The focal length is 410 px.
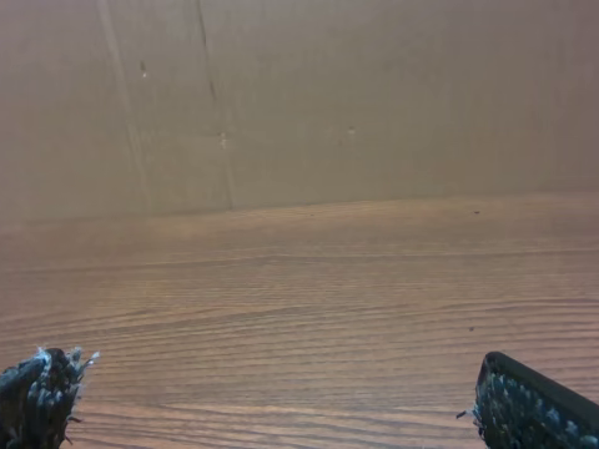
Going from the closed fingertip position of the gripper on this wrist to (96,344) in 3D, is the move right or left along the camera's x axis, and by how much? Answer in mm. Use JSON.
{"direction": "left", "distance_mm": 194}

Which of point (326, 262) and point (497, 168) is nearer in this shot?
point (326, 262)

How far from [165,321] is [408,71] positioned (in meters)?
0.439

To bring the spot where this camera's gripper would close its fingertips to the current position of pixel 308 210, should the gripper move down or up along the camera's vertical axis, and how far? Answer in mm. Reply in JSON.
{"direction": "up", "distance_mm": 56}

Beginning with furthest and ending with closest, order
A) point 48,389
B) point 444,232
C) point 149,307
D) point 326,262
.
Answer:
point 444,232
point 326,262
point 149,307
point 48,389

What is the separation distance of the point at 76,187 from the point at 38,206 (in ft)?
0.294

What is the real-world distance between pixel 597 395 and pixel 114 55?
2.159ft

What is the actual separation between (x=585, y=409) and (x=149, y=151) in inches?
25.21

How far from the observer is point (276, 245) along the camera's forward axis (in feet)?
1.741

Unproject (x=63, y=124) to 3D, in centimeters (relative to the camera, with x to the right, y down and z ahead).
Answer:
(-37.2, -15.8, 61.6)

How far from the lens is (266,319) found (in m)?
0.398

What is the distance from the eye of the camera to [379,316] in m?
0.387

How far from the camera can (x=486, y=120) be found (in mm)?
567

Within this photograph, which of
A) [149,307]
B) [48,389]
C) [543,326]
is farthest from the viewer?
[149,307]

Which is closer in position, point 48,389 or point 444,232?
point 48,389

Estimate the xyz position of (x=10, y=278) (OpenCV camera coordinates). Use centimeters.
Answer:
(-38.6, 7.3, 52.1)

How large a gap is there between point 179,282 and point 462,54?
462 mm

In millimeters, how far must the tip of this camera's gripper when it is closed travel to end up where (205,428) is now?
239

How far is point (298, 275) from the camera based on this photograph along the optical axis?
46.4 centimetres

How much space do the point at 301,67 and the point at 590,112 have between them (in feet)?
1.287

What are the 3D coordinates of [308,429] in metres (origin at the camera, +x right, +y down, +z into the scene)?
(0.006, 0.145, 0.286)

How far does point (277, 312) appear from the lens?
0.407 m

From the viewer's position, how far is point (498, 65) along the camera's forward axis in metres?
0.536

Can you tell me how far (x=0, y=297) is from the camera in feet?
1.570

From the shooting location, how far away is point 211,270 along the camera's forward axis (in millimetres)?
491

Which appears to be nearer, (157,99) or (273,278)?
(273,278)

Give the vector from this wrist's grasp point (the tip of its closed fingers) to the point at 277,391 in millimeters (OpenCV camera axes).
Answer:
(-13, 97, 224)
